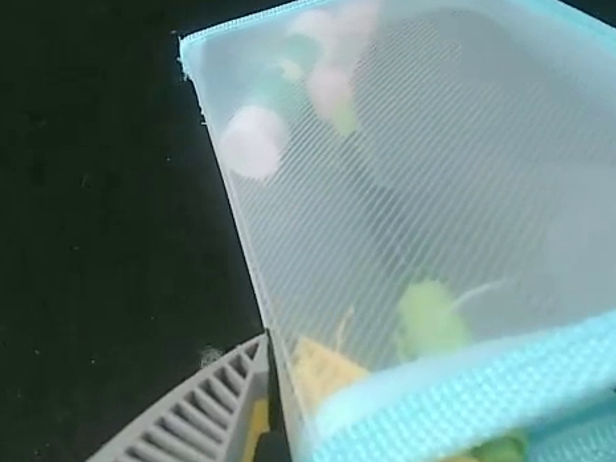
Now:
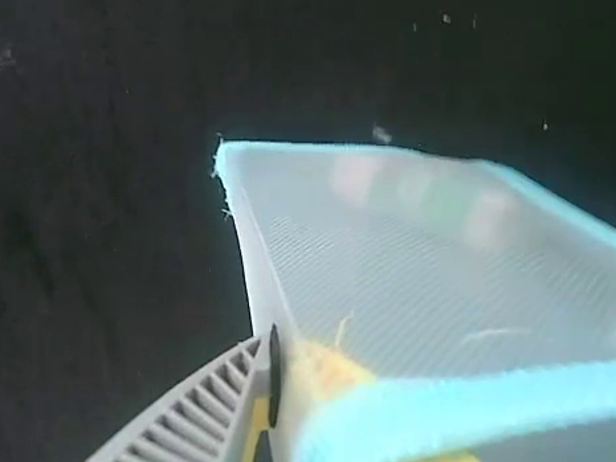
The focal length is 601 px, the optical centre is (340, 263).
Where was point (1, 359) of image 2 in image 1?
out of view
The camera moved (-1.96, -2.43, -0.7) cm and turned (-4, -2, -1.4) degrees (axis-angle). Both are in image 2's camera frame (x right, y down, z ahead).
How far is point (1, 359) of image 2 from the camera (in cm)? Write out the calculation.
In image 1: out of view, so can't triangulate
Estimated depth ≈ 27.0 cm
